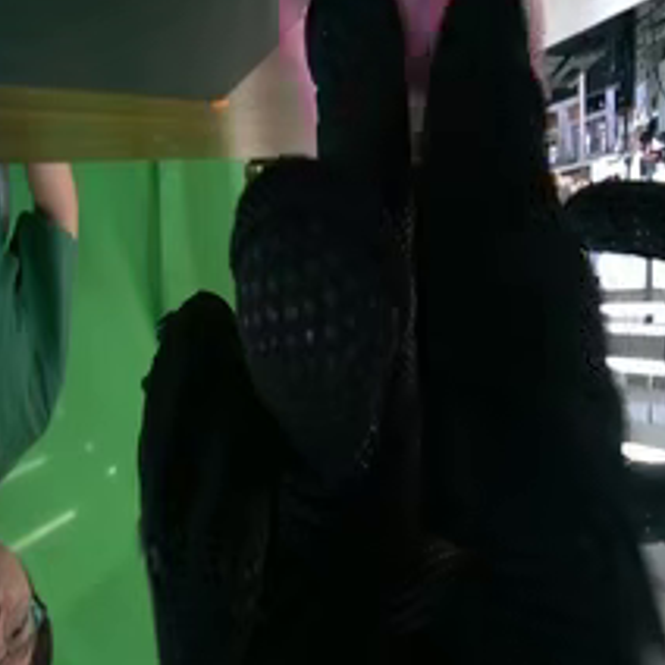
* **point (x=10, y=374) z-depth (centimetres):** 66
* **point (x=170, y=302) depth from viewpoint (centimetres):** 98
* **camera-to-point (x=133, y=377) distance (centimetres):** 92
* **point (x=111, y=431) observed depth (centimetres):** 89
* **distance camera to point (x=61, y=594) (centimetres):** 83
